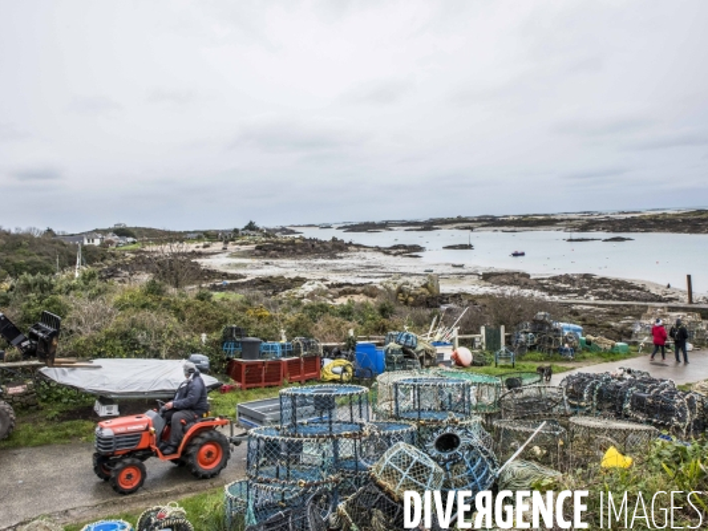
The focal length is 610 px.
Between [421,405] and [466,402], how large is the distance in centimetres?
91

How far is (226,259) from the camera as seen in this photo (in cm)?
6948

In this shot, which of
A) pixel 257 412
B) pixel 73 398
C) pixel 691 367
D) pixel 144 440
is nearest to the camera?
pixel 144 440

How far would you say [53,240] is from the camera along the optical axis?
61462 mm

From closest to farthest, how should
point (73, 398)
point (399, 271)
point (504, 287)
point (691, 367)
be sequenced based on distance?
point (73, 398), point (691, 367), point (504, 287), point (399, 271)

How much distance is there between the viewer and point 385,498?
20.2 feet

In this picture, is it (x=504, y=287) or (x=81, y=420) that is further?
(x=504, y=287)

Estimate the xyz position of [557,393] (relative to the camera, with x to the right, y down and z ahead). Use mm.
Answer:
(3563, 2249, 10738)

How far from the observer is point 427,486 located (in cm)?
611

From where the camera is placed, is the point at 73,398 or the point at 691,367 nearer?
the point at 73,398

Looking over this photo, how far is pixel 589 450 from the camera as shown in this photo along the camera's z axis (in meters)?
8.27

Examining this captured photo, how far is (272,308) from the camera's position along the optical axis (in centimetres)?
2337

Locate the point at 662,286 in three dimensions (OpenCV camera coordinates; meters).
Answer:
(22.32, 1.50, 44.40)

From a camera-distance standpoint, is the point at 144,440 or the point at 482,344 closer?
the point at 144,440

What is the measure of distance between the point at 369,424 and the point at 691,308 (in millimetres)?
26807

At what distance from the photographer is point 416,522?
559 cm

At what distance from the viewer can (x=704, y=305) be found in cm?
2983

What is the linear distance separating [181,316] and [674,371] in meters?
14.4

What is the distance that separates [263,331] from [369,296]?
16.2 meters

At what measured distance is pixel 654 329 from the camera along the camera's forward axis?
64.3ft

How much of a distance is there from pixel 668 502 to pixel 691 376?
13.5 meters

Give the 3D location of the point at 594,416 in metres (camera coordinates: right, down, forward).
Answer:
(4.20, 2.63, 10.70)

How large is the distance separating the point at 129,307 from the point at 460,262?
56.6 metres
